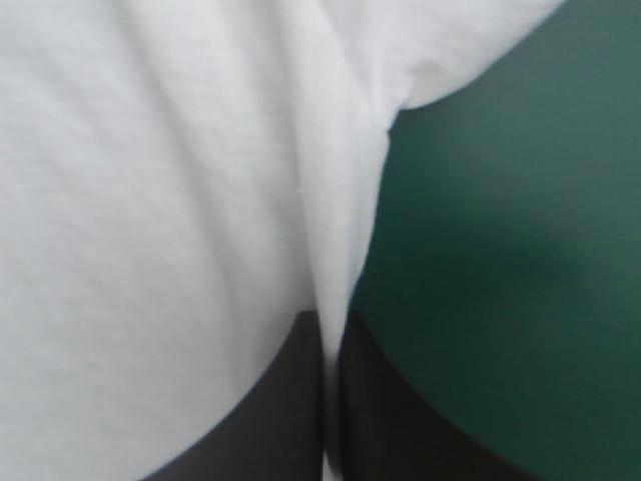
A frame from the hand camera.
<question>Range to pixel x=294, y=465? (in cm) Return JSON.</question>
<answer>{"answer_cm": 6.3}</answer>
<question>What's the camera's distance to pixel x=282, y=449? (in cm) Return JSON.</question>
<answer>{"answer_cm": 6.6}</answer>
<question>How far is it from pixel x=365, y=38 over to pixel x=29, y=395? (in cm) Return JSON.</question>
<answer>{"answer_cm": 14.5}</answer>
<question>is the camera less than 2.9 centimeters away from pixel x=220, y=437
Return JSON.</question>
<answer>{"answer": false}</answer>
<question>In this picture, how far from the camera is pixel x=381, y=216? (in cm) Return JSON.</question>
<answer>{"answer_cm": 12.7}</answer>
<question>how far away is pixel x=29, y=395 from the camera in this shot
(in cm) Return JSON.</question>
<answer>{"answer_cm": 15.4}</answer>
